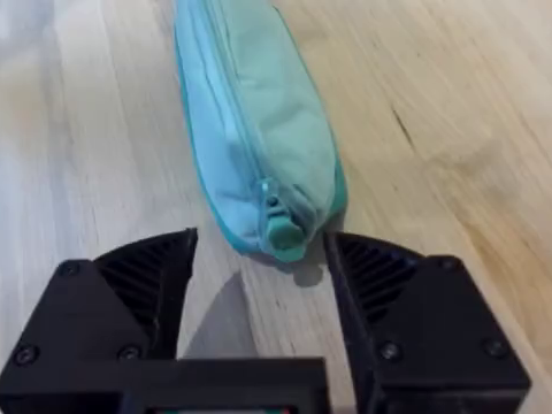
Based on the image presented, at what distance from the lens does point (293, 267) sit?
256 millimetres

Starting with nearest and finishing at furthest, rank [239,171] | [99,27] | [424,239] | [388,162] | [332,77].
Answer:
[239,171]
[424,239]
[388,162]
[332,77]
[99,27]

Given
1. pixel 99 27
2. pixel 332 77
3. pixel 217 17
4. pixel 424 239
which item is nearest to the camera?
pixel 217 17

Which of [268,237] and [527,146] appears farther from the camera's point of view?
[527,146]

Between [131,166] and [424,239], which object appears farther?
[131,166]

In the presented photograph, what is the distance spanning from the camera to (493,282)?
235 millimetres

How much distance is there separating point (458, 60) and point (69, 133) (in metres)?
0.293

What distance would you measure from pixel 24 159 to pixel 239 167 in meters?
0.225

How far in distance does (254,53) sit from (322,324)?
15.4cm

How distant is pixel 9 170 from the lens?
323mm

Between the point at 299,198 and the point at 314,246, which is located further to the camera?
the point at 314,246

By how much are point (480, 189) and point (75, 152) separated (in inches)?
11.25

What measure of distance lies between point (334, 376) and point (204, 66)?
0.584 ft

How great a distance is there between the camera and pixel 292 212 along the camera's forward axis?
20.2 cm

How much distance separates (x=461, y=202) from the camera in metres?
0.254

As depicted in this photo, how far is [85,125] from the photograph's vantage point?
32.7cm

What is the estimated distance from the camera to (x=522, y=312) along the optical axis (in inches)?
8.97

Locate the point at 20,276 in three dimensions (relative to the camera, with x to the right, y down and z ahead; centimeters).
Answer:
(-17.9, 4.9, 28.6)

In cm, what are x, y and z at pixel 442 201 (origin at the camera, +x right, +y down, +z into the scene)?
(9.9, -0.3, 25.7)

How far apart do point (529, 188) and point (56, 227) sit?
1.015 ft

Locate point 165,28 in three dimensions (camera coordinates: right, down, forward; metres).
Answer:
(-0.094, -0.152, 0.351)

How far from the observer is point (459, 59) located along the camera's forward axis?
29.1 cm

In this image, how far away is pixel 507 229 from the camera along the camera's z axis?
9.63 inches
